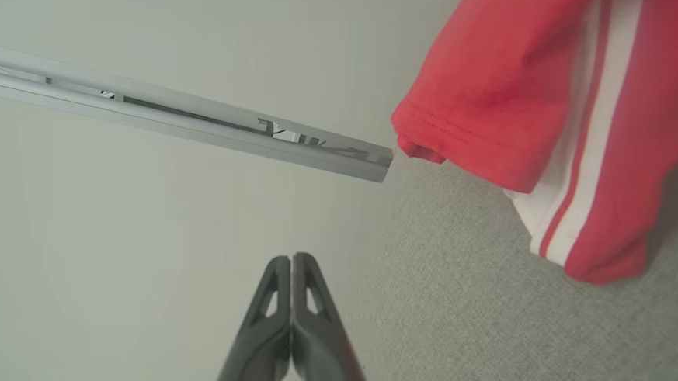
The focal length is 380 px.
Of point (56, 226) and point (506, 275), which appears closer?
point (506, 275)

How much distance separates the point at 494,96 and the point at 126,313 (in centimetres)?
92.4

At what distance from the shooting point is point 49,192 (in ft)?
2.307

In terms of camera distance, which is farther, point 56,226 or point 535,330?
point 56,226

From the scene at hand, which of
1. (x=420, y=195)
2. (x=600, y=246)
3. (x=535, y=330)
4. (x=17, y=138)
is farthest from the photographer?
(x=17, y=138)

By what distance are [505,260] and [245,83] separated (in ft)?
1.880

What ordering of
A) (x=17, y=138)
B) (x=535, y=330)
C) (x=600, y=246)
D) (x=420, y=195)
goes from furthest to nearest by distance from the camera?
(x=17, y=138) → (x=420, y=195) → (x=535, y=330) → (x=600, y=246)

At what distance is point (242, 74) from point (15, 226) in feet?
1.906

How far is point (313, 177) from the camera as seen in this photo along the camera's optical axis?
0.757 metres

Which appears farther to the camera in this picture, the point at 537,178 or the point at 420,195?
the point at 420,195

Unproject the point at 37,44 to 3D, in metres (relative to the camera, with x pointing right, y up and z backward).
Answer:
(-0.510, 0.251, -0.608)

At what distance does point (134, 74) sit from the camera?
0.657 m

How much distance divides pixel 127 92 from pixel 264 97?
24.9 centimetres

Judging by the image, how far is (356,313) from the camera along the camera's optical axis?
1.334 ft

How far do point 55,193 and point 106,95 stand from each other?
0.763 feet

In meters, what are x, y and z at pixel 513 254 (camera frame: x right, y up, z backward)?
(0.094, -0.036, -0.219)

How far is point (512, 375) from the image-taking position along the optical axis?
200 millimetres

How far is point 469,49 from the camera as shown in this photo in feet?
0.632

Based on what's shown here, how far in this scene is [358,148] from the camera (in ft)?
2.463

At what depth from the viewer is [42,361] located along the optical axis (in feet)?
2.799

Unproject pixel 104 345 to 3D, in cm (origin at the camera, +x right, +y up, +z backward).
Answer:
(-58.4, -38.5, -85.4)

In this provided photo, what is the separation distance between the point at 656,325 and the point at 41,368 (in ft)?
3.993

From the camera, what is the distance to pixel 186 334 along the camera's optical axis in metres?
0.865
